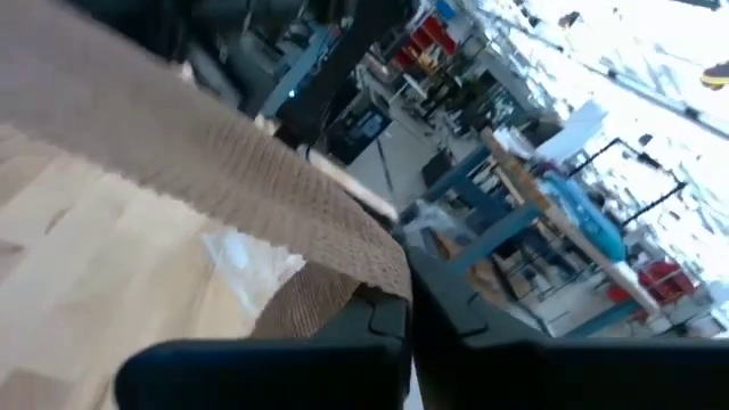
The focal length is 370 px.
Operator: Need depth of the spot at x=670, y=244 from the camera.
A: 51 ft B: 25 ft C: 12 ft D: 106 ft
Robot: C
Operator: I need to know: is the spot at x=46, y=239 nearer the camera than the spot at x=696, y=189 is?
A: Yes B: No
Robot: A
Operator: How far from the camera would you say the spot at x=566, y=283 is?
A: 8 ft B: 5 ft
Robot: A
